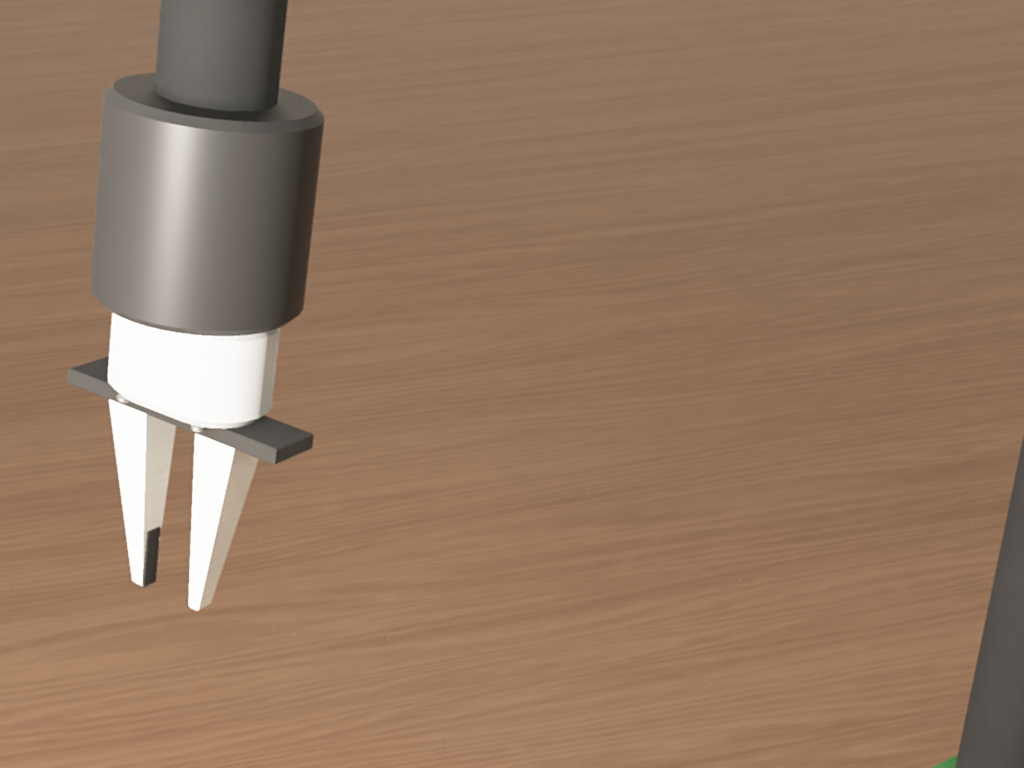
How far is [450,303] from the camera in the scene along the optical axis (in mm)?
1554

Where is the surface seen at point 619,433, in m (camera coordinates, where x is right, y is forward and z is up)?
(0.081, 1.343, -0.037)

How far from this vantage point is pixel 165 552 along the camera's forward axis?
1203 mm

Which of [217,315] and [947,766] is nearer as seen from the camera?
[217,315]

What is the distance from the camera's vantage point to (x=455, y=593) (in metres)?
1.155

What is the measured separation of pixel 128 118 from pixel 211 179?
0.110ft

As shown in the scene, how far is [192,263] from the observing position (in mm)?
583

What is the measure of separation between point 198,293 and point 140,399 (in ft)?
0.187

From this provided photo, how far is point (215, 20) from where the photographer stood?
0.572 metres

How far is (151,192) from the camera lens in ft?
1.892

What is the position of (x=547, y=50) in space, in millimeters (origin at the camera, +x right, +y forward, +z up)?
(44, 2218, 415)

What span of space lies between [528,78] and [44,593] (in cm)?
112.7

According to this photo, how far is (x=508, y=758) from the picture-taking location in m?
1.007

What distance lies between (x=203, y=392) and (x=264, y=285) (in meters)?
0.045

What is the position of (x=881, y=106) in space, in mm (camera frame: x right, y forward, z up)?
(417, 2012, 313)

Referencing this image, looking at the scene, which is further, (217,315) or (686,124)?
(686,124)

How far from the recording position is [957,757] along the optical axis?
779 millimetres

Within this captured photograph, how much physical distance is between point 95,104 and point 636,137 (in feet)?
2.059

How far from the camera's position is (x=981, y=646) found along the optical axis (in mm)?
752

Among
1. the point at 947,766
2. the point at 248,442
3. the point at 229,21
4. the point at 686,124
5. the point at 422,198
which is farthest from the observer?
the point at 686,124

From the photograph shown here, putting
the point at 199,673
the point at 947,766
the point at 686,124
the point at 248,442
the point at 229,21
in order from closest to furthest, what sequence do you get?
1. the point at 229,21
2. the point at 248,442
3. the point at 947,766
4. the point at 199,673
5. the point at 686,124

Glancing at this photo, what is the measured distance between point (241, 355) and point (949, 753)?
1.860ft
